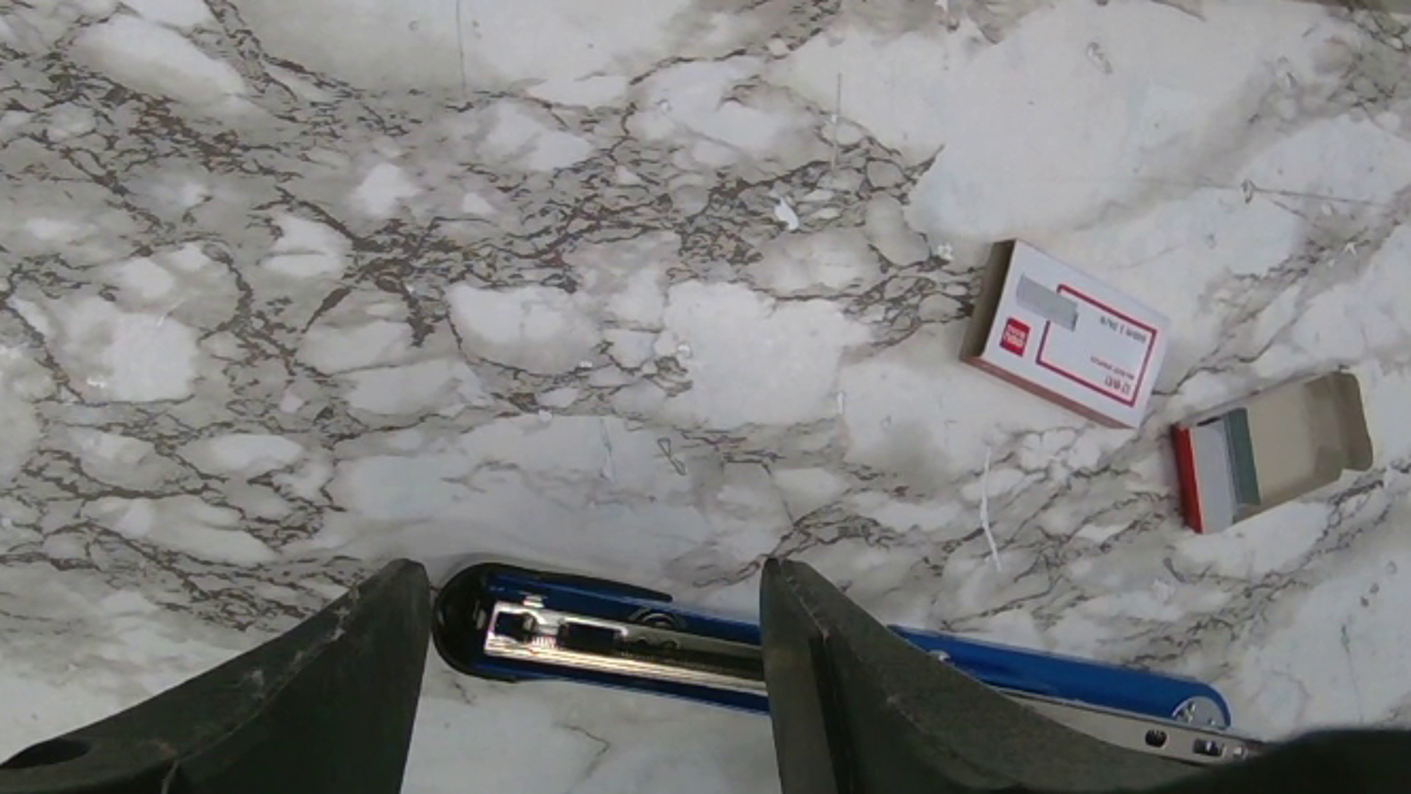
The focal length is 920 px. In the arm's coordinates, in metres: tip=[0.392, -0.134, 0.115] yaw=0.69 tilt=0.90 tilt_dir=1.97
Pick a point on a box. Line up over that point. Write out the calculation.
Box: at (1061, 336)
Going straight down, the gripper lands at: (484, 526)
Error right in the image ≈ 0.179 m
Error up in the image ≈ 0.056 m
Image right, in the arm's axes = (cos(yaw), sin(yaw)) = (cos(0.69), sin(0.69)) = (0.771, 0.637)
Image up, in the arm's axes = (-sin(yaw), cos(yaw)) = (-0.637, 0.771)
Move = error right · image right + error up · image up = 0.179 · (0.771, 0.637) + 0.056 · (-0.637, 0.771) = (0.102, 0.157) m
Target = tip + move = (0.392, -0.134) + (0.102, 0.157) = (0.494, 0.023) m
Length of the move = √(0.102² + 0.157²) = 0.187 m
Lined up already (within 0.02 m)? 0.187 ≥ 0.02, so no
